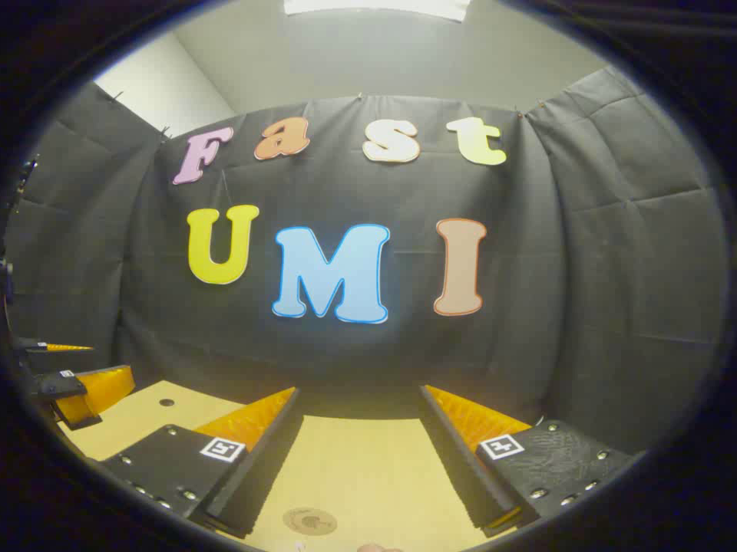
> Need depth of the desktop at x=363, y=467 from the camera. (Unit: mm)
I'd say 371 mm.
> The spot at pixel x=528, y=237 or the spot at pixel x=457, y=142, farther from camera?
The farther one is the spot at pixel x=457, y=142.
> If you measured from the camera, would the spot at pixel x=384, y=149 or the spot at pixel x=402, y=330 be closer?
Going with the spot at pixel x=402, y=330.
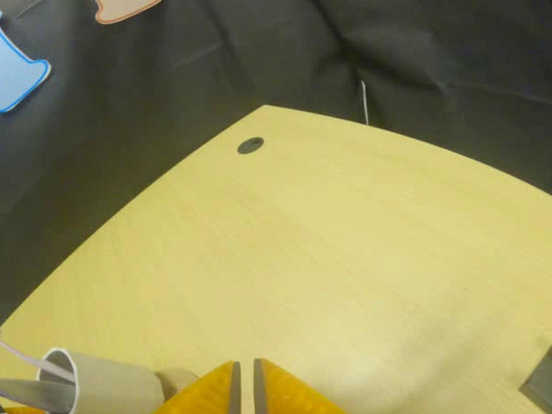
> Need depth of the tabletop at x=251, y=144 from the camera. (Unit: mm)
I'd say 522 mm.
> The coaster at x=177, y=380 or the spot at pixel x=272, y=59, farther from camera?
The farther one is the spot at pixel x=272, y=59.
> If you measured from the camera, would the spot at pixel x=147, y=271 or the spot at pixel x=399, y=123 be closer?
Going with the spot at pixel x=147, y=271.
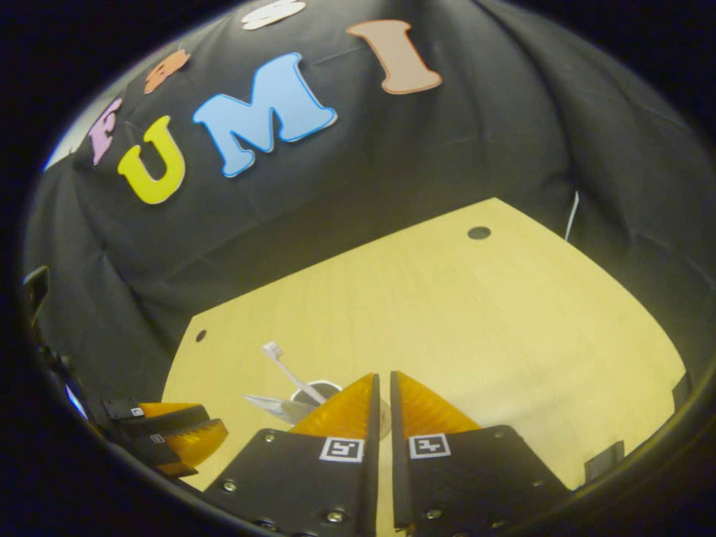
> Need depth of the spot at pixel x=275, y=212 from the camera. (Unit: mm)
I'd say 545 mm.
> The spot at pixel x=494, y=429 or the spot at pixel x=429, y=356, farther from camera?
The farther one is the spot at pixel x=429, y=356.
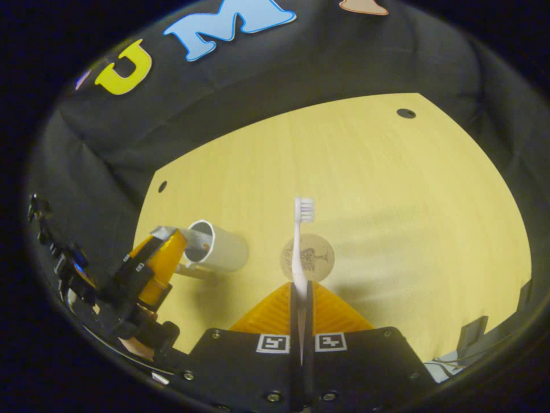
> Need depth of the toothbrush at x=298, y=260 from the camera. (Unit: mm)
I'd say 146 mm.
> The spot at pixel x=152, y=252 or the cup at x=217, y=248, farther from camera?
The farther one is the cup at x=217, y=248.
